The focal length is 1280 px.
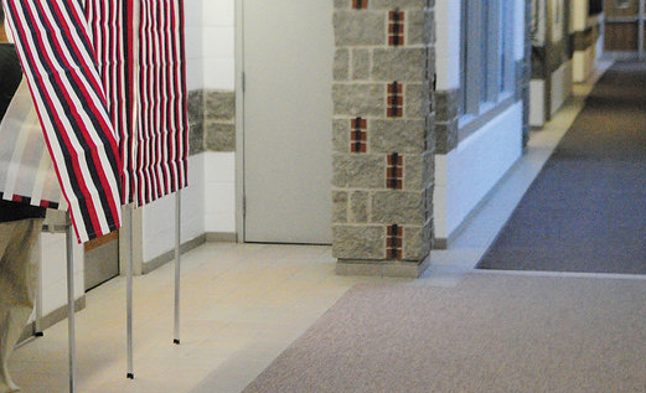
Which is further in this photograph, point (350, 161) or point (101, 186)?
point (350, 161)

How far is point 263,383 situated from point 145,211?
7.95 ft

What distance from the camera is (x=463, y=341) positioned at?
18.8 ft

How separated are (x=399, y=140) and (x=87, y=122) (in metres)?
3.20

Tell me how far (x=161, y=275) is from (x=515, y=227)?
2.86 meters

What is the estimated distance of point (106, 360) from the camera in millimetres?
5408

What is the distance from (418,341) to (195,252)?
262 centimetres

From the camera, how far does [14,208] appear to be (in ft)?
13.6

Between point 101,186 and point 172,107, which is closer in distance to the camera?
point 101,186

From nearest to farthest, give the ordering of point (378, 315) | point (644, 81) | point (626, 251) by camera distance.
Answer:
point (378, 315) → point (626, 251) → point (644, 81)

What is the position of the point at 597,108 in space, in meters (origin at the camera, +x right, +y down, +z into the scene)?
(4.22, -1.36, 19.92)

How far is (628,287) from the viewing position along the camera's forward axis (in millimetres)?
6924

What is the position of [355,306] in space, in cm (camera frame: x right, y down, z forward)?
(16, 55, 642)

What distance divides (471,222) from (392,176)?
2275 mm

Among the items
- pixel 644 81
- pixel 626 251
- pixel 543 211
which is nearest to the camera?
pixel 626 251

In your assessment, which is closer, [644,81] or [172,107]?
[172,107]

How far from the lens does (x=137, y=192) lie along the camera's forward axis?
4.85 meters

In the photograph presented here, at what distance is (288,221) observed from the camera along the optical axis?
27.1ft

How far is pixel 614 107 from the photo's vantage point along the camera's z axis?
20.0 metres

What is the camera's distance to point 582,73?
25.4m

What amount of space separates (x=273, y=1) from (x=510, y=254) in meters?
2.16

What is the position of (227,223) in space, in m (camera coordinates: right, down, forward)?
(-0.62, 0.18, 8.32)

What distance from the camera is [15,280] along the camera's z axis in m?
4.28
